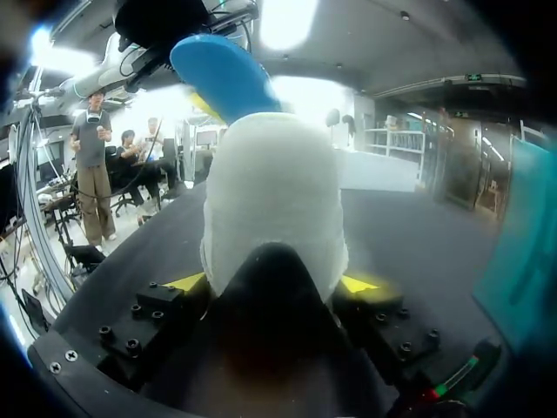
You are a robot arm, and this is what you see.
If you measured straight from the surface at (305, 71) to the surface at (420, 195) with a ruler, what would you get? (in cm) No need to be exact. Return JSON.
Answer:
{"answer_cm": 492}
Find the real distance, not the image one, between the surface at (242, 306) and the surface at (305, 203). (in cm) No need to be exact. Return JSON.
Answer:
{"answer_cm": 5}
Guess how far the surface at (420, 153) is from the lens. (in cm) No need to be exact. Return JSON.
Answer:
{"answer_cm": 241}
